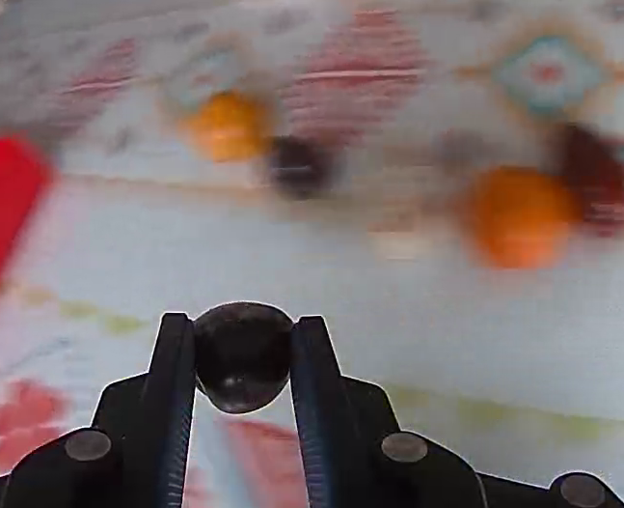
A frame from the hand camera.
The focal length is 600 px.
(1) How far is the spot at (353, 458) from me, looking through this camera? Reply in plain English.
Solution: The range from the camera to the spot at (353, 458) is 8.2 centimetres.
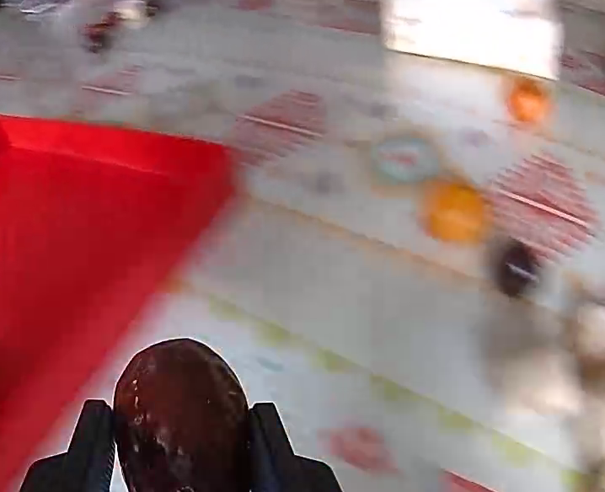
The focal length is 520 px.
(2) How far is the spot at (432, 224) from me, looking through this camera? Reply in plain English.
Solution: The range from the camera to the spot at (432, 224) is 25.9 centimetres.
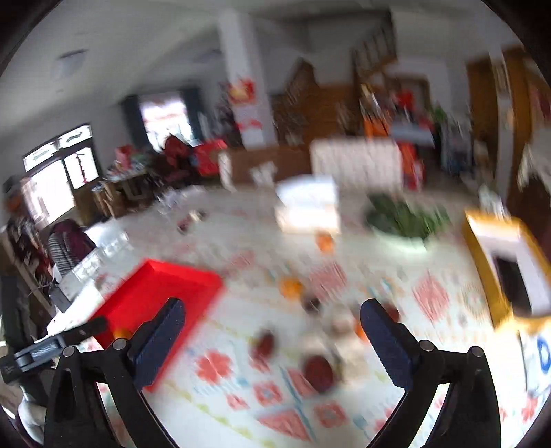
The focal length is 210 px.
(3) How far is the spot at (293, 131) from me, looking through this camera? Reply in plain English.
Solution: The range from the camera to the spot at (293, 131) is 340.8 centimetres.
